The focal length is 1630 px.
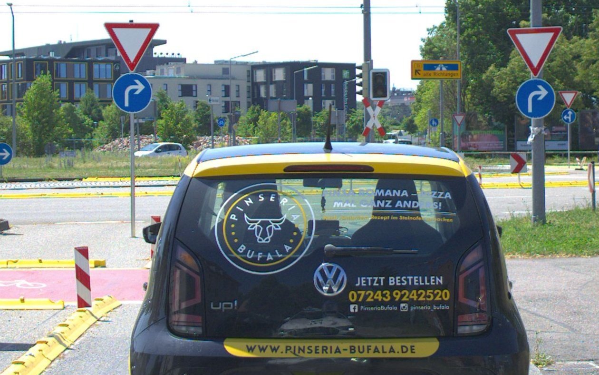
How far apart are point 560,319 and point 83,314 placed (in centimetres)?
406

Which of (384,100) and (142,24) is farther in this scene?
(384,100)

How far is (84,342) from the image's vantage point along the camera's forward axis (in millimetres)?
11994

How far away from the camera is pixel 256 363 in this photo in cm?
609

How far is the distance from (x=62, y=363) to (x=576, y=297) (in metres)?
5.44

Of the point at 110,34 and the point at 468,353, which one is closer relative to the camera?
the point at 468,353

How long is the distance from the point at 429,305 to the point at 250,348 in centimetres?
68

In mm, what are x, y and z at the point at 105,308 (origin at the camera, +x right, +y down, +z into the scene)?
(-1598, 989, 13413)

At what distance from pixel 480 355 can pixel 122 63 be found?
1881 cm

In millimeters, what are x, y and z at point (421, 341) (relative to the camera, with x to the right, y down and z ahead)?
(459, 576, 6128)

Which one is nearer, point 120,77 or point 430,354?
point 430,354

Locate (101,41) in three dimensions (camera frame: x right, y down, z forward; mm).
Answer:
(-2988, -2187, 24623)

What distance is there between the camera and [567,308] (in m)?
13.4

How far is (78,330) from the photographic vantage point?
12143 mm

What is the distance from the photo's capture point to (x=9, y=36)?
1315 cm

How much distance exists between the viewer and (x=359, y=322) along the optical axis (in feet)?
20.1

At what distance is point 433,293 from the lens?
6142 mm

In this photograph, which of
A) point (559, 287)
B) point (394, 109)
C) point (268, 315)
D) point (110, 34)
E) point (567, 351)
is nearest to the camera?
point (268, 315)

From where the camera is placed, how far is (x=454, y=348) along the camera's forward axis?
6183 millimetres

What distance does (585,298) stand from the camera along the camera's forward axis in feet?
47.0

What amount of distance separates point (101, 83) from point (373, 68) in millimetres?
27916

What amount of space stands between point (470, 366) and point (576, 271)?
40.0ft

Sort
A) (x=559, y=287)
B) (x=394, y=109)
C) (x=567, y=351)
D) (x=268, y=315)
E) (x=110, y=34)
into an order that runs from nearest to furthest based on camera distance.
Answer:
(x=268, y=315)
(x=567, y=351)
(x=559, y=287)
(x=110, y=34)
(x=394, y=109)
